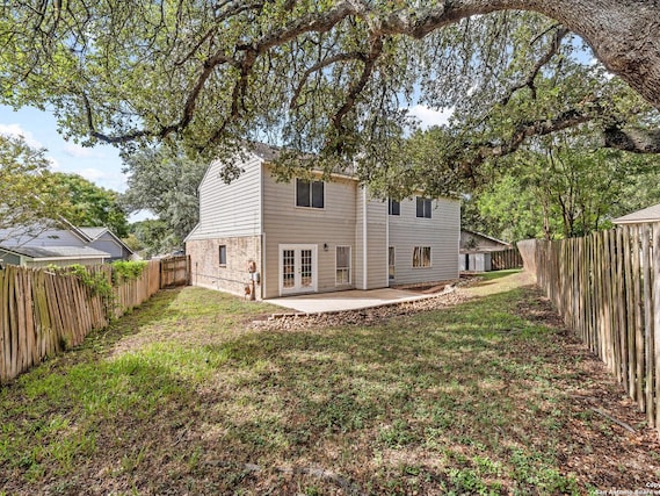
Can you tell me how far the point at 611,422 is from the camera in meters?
2.93

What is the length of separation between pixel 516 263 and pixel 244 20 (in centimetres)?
3052

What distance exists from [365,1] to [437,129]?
14.1 feet

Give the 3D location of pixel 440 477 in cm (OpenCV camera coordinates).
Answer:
(82, 172, 237)

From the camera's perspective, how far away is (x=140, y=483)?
233cm

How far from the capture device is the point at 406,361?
4.81m

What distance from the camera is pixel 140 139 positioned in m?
5.68

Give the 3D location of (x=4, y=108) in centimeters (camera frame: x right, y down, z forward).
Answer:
(-736, -314, 691)

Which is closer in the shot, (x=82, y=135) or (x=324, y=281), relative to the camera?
(x=82, y=135)

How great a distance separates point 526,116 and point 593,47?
4.09 metres

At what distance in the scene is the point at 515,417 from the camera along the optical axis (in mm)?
3119

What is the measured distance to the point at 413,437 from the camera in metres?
2.86

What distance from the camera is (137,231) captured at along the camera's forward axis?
32.4 meters

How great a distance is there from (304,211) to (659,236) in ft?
33.7

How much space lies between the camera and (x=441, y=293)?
1205cm

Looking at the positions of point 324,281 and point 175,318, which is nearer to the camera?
point 175,318

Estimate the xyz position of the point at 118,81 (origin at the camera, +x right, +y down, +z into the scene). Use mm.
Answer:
(-4361, -3419, 6362)

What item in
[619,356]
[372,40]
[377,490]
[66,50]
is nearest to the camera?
[377,490]

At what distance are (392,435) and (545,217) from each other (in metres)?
19.9

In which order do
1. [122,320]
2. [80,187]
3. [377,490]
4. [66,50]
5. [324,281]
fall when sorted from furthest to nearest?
[80,187]
[324,281]
[122,320]
[66,50]
[377,490]

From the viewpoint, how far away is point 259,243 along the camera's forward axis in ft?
36.3

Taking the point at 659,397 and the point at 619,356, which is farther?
the point at 619,356

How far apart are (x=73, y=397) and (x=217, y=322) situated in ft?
13.4
